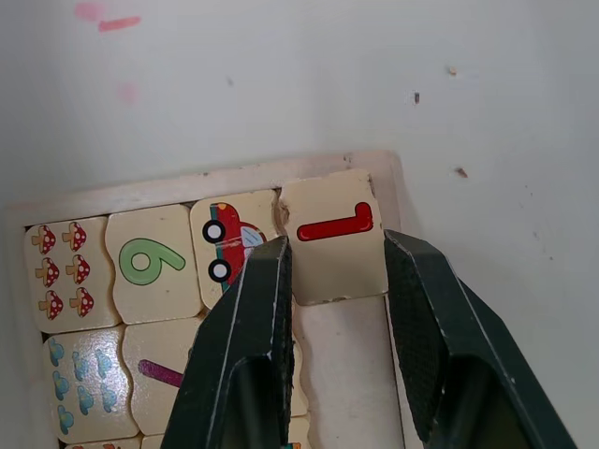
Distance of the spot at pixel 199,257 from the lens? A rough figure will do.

roughly 11 cm

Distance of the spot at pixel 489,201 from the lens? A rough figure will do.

roughly 11 cm

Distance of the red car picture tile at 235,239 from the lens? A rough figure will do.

roughly 11 cm

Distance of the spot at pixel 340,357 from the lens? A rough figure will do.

roughly 11 cm

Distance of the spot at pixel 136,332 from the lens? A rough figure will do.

roughly 12 cm

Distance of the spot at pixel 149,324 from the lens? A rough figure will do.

roughly 12 cm

